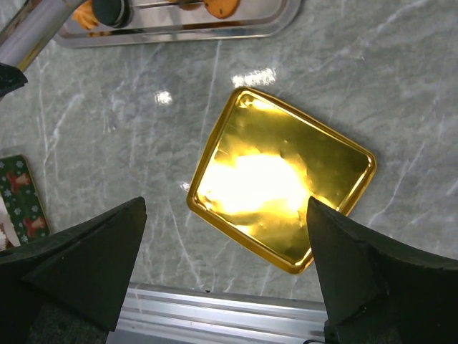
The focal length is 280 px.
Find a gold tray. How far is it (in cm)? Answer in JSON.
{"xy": [270, 157], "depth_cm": 33.0}
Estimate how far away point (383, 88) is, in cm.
27.4
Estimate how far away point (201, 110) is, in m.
0.35
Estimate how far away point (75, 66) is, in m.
0.40
